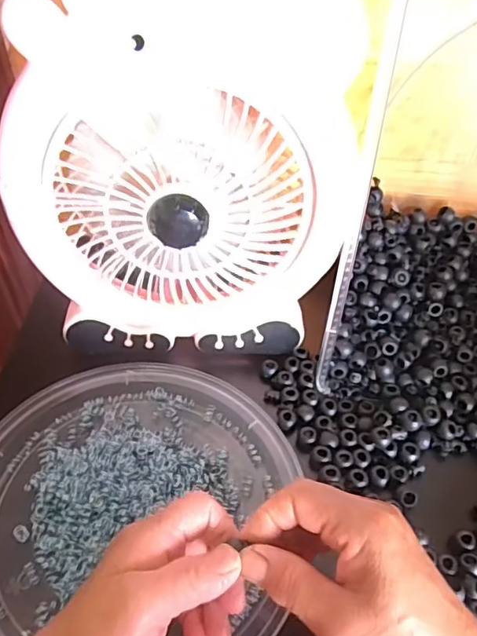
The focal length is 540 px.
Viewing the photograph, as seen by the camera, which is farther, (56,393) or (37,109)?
(56,393)

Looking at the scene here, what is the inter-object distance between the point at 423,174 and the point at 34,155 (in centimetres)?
32.6

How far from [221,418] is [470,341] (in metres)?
0.221

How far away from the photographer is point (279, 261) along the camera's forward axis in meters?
0.414

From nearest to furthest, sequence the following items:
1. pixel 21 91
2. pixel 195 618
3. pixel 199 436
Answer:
1. pixel 195 618
2. pixel 21 91
3. pixel 199 436

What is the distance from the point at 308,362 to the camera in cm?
45.7

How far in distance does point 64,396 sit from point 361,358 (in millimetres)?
239

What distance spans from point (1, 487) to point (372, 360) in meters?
0.296

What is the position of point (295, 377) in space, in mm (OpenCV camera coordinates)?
(47, 50, 447)

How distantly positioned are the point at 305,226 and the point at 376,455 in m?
0.178

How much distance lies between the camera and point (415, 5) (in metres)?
0.373

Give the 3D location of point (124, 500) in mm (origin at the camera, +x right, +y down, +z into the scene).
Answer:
(-75, 120, 347)

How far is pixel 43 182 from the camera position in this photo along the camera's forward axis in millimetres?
370

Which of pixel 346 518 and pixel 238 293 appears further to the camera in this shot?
pixel 238 293

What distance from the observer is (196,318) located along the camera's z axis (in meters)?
0.449

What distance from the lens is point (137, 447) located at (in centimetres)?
38.6

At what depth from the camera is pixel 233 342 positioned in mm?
451

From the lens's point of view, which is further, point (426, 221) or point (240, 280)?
point (426, 221)

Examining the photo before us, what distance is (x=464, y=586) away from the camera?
1.103ft

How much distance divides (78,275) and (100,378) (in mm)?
84

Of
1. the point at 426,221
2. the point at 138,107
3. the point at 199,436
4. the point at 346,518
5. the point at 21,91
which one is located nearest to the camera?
the point at 346,518

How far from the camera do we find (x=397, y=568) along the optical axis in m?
0.239

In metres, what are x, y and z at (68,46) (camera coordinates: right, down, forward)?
(-0.101, -0.161, 0.325)
